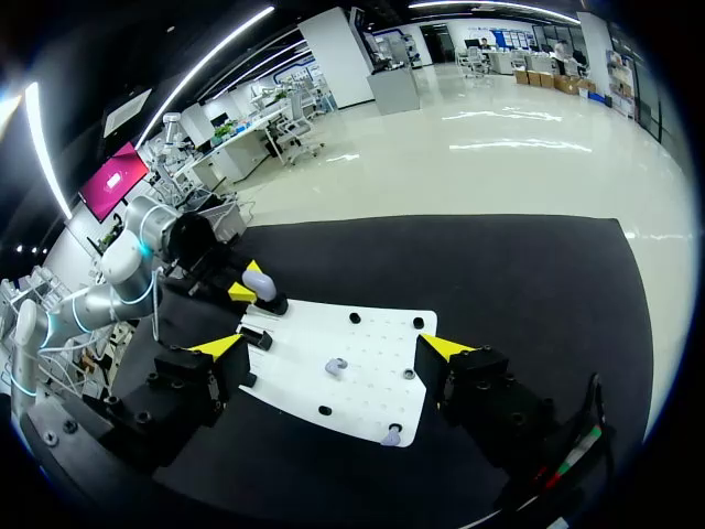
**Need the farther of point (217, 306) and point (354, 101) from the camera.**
point (354, 101)

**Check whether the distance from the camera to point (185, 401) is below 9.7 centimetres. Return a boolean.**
true

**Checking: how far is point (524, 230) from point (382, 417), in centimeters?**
32.3 centimetres

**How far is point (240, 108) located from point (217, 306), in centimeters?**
686.4 centimetres

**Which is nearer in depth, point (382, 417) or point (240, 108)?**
point (382, 417)

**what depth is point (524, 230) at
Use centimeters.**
27.1 centimetres

